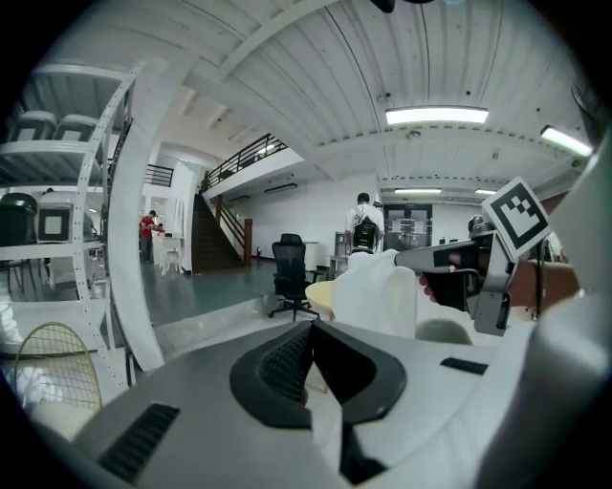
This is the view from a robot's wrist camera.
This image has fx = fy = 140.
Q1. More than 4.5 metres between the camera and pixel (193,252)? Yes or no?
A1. No.

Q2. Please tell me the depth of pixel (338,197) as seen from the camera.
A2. 3.57 metres.

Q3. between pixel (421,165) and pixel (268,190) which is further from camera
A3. Pixel (268,190).

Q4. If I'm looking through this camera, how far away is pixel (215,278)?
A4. 2.37 metres.

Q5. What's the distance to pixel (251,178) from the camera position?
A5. 3.51 metres.

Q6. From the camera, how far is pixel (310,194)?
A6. 4.02 metres.

